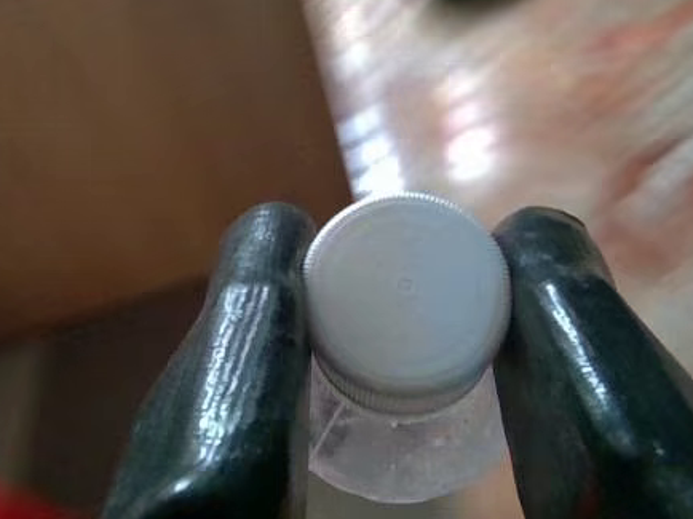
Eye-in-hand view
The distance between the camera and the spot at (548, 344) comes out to 0.076m.
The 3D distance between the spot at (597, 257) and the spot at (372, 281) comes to 0.032m.
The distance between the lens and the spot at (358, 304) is 0.087m.
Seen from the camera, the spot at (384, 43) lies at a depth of 0.498m.
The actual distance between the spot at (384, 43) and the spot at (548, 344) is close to 0.459m.
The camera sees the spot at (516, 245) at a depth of 0.094m.
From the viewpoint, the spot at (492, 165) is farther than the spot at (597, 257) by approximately 0.290m.
